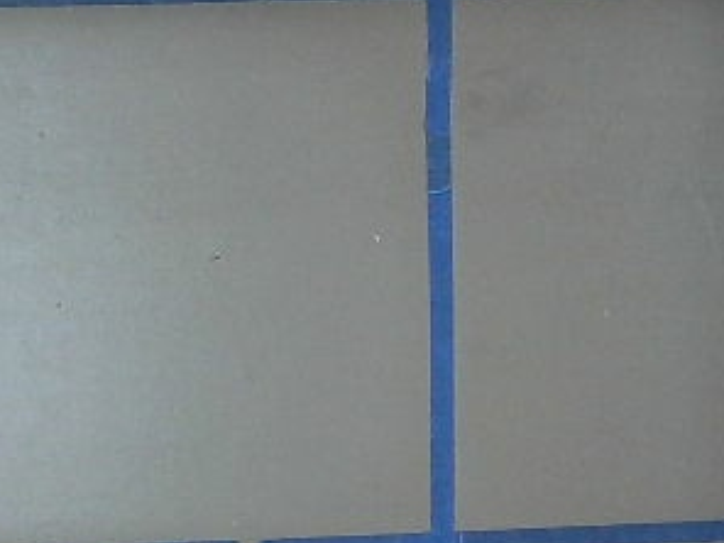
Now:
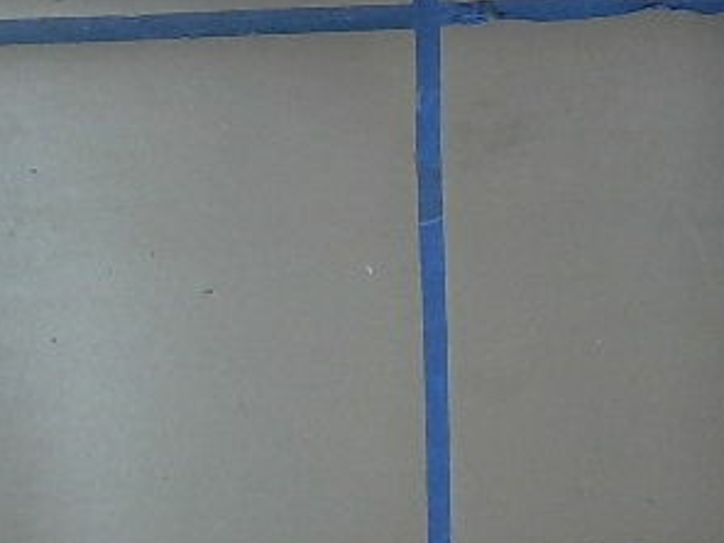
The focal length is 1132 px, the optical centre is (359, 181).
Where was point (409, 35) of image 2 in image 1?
[421, 3]
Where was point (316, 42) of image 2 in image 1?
[326, 9]
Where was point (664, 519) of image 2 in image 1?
[666, 492]
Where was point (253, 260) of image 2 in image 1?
[259, 227]
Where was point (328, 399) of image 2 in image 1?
[333, 368]
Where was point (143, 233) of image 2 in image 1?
[149, 198]
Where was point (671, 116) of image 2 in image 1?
[681, 88]
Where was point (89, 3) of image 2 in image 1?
out of view
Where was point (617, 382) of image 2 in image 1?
[622, 354]
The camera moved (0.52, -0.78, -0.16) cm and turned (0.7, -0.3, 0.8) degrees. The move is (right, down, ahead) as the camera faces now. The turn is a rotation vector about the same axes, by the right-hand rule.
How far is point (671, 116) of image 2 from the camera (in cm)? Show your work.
Match in image 1: (681, 88)
Lens distortion: small
Without the rotation = (681, 88) rotated by (-0.7, 0.3, -0.8) degrees = (686, 97)
Parallax in y = 97 − 116 = -19 px
Pixels from centre = 97 − 181 = -84 px
Depth = (focal length × move down − pixels from centre × move ahead) ÷ parallax = (1132 × (-0.78) − (-84) × (-0.16)) ÷ (-19) = (-882.96 − 13.44) ÷ (-19) = -896.4 ÷ (-19) = 47.2 cm
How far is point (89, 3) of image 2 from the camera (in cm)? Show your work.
Match in image 1: out of view, so can't triangulate
Depth ≈ 45.5 cm
